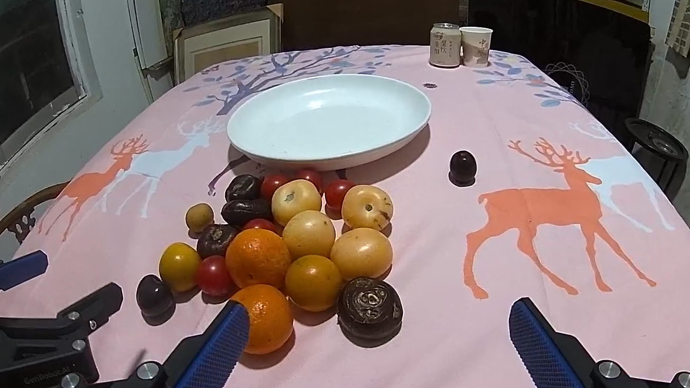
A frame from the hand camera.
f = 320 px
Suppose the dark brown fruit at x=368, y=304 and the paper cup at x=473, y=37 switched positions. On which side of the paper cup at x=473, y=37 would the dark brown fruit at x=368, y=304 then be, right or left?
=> Right
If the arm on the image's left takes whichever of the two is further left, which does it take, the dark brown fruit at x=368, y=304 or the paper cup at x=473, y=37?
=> The dark brown fruit
